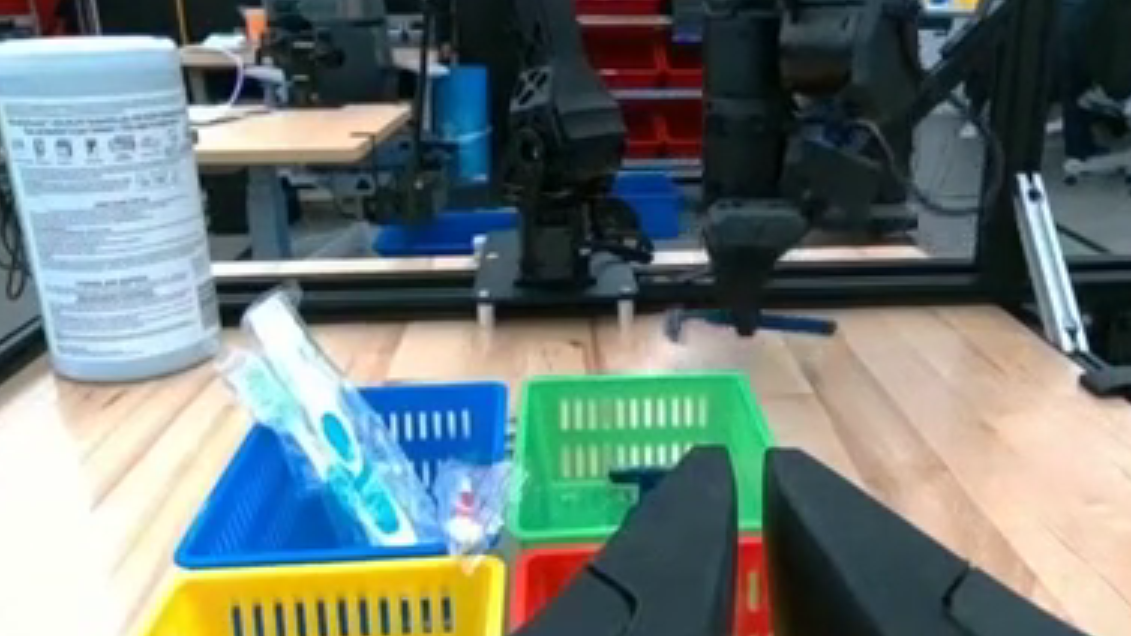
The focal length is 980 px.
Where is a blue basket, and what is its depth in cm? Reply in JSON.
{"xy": [265, 526], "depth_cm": 38.9}
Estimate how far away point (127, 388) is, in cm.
62.0
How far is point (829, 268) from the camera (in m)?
0.810
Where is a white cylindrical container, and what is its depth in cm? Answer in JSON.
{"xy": [91, 94], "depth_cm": 57.3}
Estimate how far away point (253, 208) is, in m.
2.376
